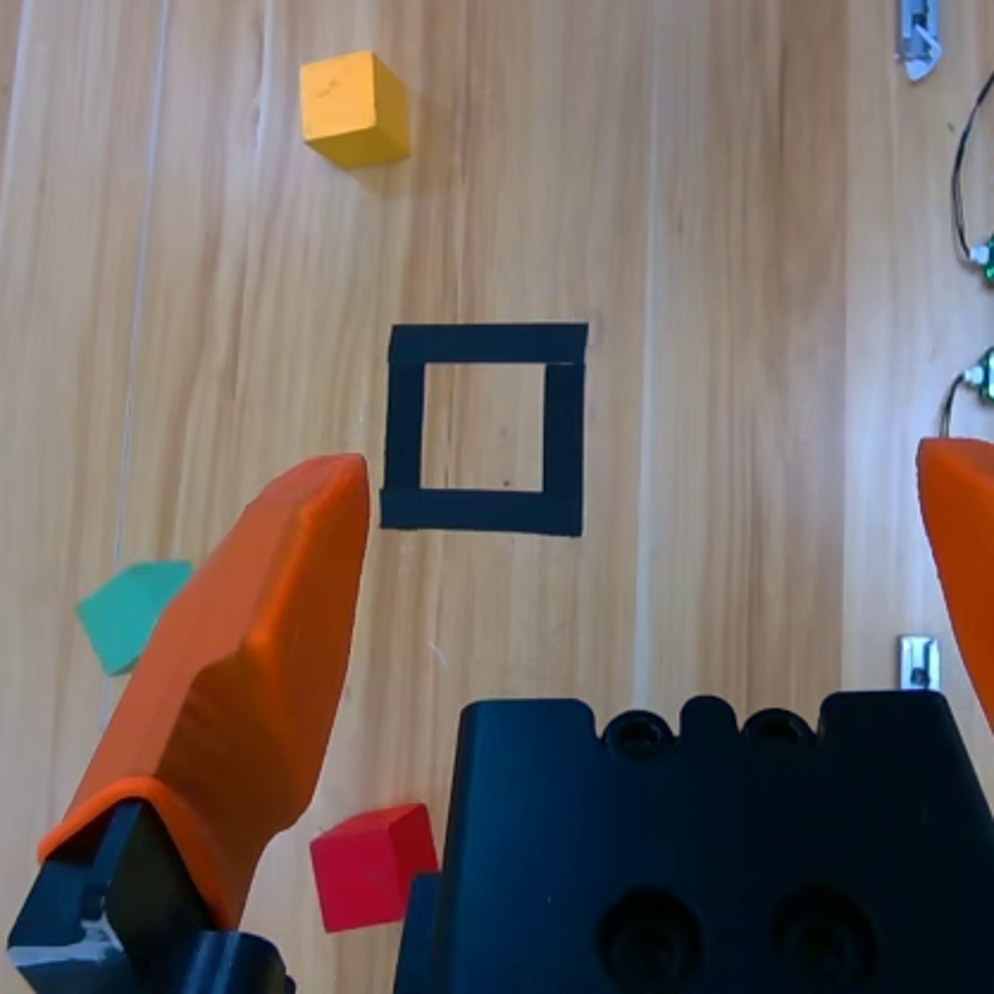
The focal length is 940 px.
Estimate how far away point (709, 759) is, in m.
0.08
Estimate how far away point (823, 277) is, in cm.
42.6
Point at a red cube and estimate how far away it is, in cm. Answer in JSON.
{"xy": [370, 864], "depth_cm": 40.2}
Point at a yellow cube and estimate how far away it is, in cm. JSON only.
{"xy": [356, 108], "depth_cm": 45.0}
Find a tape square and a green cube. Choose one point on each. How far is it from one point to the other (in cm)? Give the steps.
Tape square: at (485, 506), depth ≈ 45.3 cm
Green cube: at (132, 613), depth ≈ 44.7 cm
Gap across the image ≈ 17.7 cm
Depth gap = 45.3 − 44.7 = 0.6 cm
Distance = √(gap across the image² + depth gap²) = √(17.7² + 0.6²) = 17.7 cm
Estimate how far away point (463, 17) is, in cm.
48.5
